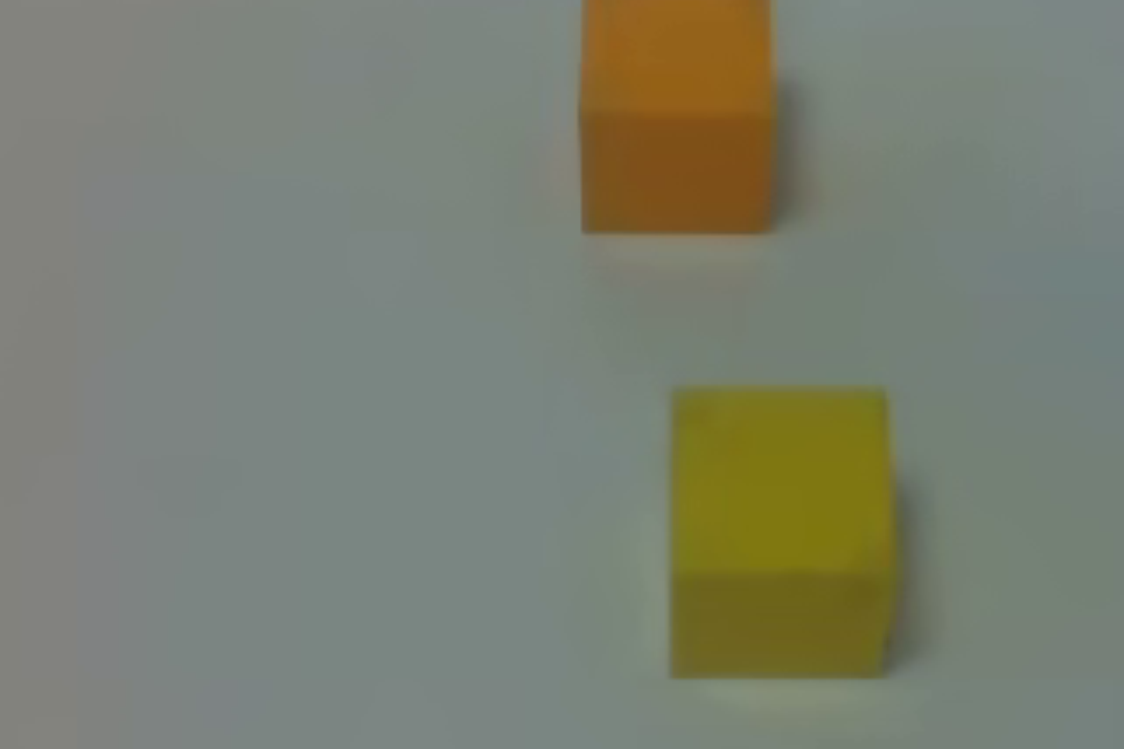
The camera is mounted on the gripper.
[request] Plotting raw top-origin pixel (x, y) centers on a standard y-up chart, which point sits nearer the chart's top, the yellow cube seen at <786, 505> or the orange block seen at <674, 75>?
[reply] the yellow cube
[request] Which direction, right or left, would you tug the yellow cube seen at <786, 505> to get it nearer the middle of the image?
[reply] left
